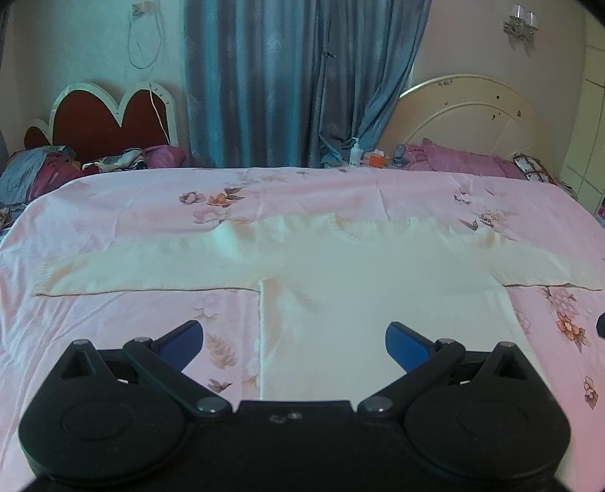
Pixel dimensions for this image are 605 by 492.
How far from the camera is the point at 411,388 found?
0.067 m

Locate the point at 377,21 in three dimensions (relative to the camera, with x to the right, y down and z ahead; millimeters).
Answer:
(471, -1352, 1143)

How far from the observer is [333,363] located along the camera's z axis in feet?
0.968

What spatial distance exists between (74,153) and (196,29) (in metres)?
1.120

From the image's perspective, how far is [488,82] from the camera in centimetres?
134.5

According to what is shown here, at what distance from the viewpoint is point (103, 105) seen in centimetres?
128.8

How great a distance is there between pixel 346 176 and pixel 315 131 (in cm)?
107.0

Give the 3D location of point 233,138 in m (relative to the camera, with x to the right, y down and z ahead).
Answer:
(-0.371, -0.707, 1.559)

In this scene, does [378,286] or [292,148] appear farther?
[292,148]

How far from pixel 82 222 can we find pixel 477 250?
78.2cm

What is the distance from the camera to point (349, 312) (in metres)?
0.350

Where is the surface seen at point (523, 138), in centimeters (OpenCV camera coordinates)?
(187.7, -97.4, 159.6)

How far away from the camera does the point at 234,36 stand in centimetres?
117.3

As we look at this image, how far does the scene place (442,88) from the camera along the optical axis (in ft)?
4.638

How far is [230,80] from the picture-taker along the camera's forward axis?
1.331 metres

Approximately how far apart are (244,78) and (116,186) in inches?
44.25

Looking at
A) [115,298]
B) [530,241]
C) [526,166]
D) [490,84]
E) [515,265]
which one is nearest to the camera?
[115,298]

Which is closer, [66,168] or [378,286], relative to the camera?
[378,286]

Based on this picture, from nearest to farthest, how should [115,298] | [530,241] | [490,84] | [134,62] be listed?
[115,298]
[530,241]
[134,62]
[490,84]

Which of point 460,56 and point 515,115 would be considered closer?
point 460,56

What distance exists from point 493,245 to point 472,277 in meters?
0.140

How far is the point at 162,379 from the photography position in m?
0.070

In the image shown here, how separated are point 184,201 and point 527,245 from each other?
75.1cm
